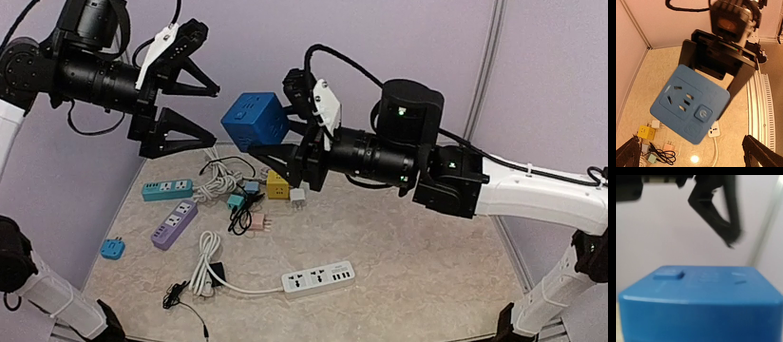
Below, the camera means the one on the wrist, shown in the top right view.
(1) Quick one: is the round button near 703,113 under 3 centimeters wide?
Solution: yes
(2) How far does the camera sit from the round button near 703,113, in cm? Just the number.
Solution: 10.4
